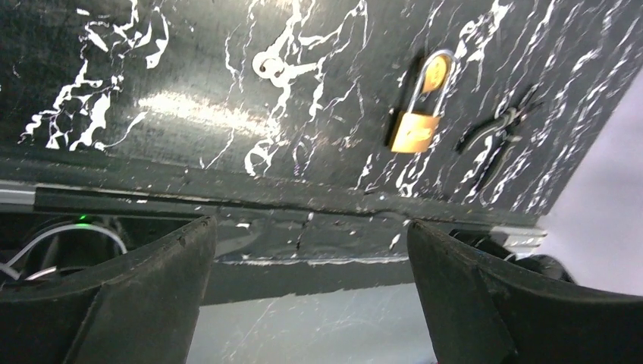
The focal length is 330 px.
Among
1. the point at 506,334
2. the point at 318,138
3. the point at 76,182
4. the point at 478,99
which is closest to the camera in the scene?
the point at 506,334

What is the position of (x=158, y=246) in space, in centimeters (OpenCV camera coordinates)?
(-5.0, 1.9, 10.3)

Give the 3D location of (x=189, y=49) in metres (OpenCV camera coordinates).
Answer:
(-0.091, -0.098, 0.235)

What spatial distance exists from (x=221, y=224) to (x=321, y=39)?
0.194 metres

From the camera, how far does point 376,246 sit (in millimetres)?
465

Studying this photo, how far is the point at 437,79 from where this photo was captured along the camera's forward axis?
0.354m

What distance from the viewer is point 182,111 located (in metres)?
0.251

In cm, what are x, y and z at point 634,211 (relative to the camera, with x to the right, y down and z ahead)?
(63.0, 5.3, 64.0)

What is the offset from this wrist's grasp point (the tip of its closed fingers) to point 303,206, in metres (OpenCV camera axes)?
(-0.011, 0.006, 0.215)

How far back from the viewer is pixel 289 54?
273 millimetres

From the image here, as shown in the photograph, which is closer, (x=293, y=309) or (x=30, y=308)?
(x=30, y=308)

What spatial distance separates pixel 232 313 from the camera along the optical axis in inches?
14.85

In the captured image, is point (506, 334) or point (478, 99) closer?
point (506, 334)

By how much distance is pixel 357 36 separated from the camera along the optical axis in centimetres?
29.6

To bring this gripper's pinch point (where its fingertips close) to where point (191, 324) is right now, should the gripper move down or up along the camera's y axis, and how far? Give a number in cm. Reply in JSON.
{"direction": "down", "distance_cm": 3.4}

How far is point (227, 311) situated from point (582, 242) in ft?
2.488

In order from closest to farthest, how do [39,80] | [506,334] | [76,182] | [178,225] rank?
[506,334], [39,80], [76,182], [178,225]

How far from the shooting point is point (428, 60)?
33.6cm

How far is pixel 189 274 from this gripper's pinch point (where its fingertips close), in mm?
56

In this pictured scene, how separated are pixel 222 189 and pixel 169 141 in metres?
0.068

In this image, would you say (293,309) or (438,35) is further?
(293,309)

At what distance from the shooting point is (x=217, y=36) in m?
0.240

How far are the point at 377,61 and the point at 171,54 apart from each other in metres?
0.187

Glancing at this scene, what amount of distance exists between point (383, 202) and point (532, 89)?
28.7 centimetres

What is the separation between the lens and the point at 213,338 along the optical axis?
0.382 metres

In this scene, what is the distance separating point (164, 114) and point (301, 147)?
0.415ft

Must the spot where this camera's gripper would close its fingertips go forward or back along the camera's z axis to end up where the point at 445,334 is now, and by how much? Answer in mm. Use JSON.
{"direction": "back", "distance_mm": 43}
